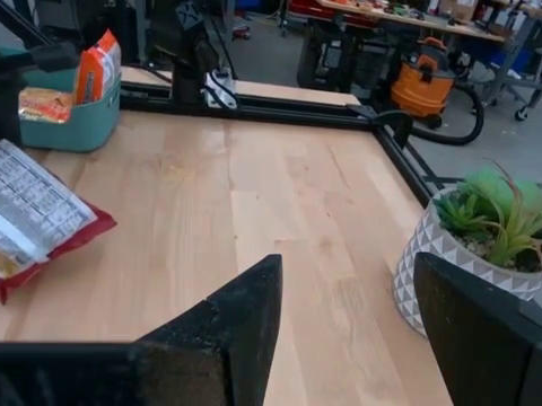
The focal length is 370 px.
Query: Measure the gap from the fingertips to the red Maruchan ramen packet at [20, 219]. Use mm.
Result: Approximately 341 mm
